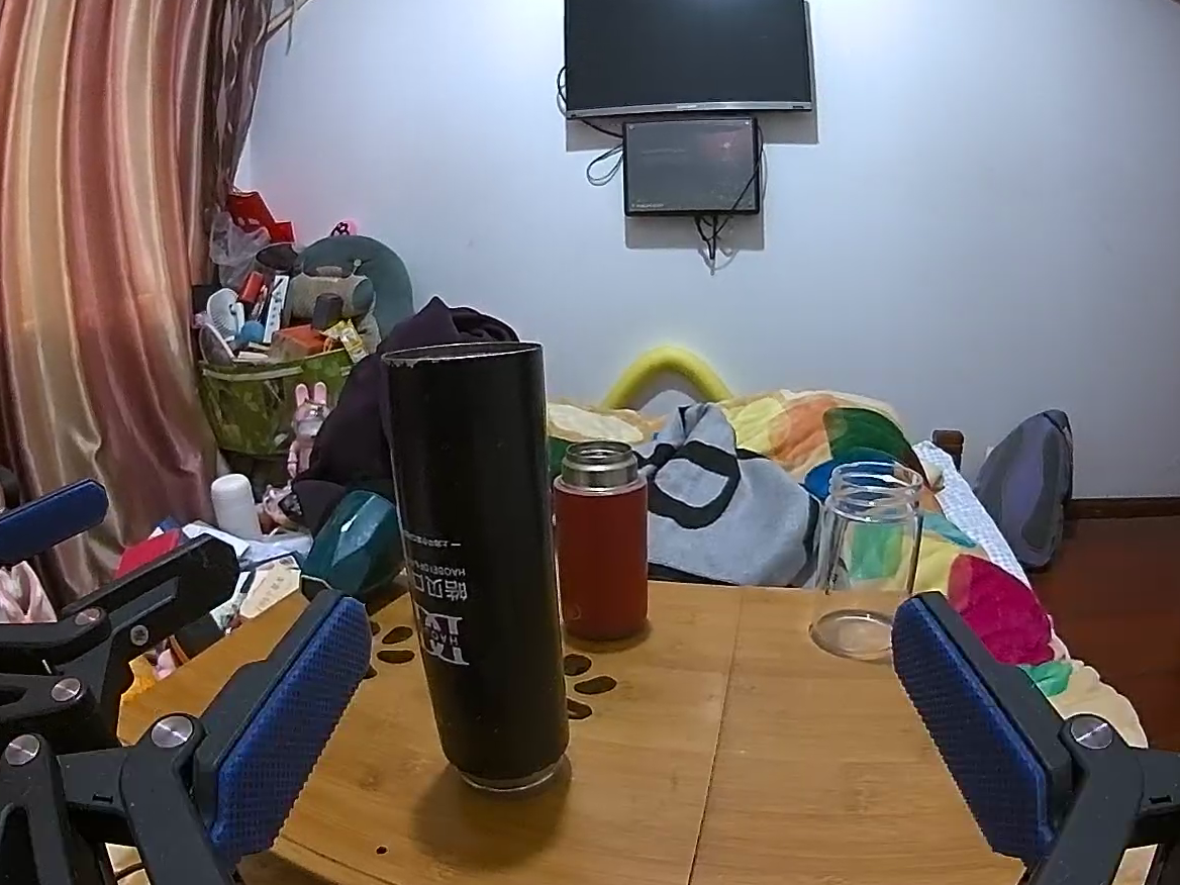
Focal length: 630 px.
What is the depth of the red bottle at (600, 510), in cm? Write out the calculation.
True size ~ 13.0 cm
Edge pixels: (600, 441), (600, 638)
Size in pixels = 638 - 441 = 197 px
Distance from the camera = focal length * true size / size in pixels = 630 * 13.0 / 197 = 41.6 cm
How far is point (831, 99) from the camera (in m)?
1.584
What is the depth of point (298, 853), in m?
0.201
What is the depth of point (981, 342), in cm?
168.2
